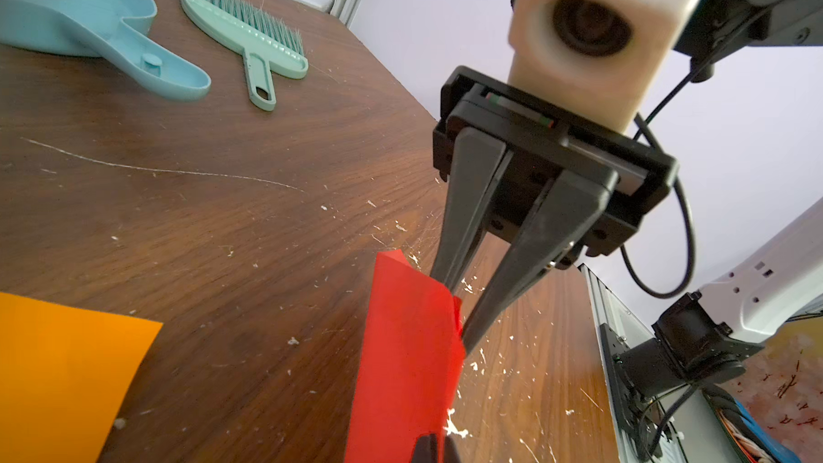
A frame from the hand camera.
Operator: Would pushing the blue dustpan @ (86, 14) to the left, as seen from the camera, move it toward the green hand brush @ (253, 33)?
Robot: no
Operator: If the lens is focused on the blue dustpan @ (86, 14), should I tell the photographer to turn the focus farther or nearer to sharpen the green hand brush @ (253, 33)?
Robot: farther
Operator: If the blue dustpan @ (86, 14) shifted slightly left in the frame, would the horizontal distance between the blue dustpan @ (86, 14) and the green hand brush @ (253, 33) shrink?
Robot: no
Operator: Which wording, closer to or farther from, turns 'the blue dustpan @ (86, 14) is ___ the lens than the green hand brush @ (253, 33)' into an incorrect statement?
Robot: farther from
